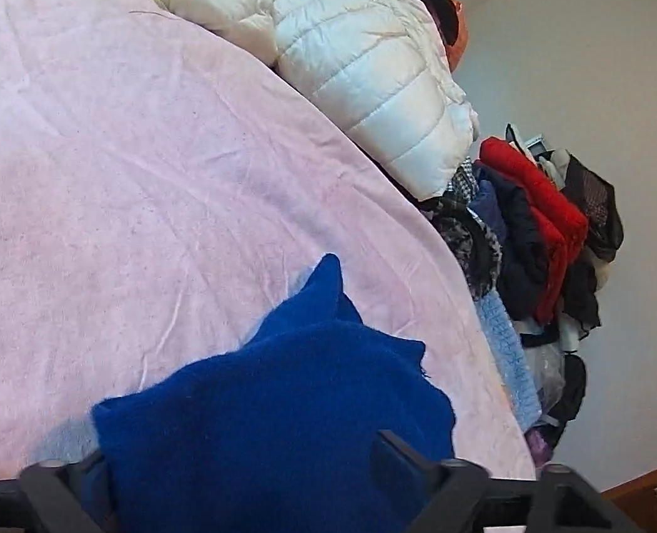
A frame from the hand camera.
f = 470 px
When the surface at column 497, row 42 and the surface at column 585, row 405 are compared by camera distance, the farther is the surface at column 497, row 42.
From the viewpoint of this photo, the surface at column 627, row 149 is 1.94 metres away.
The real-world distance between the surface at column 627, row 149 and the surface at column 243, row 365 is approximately 2.45 metres.
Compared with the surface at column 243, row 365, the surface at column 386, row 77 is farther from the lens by 0.35 metres.
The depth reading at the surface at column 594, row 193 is 1.63 metres.
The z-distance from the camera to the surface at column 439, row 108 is 0.56 metres.
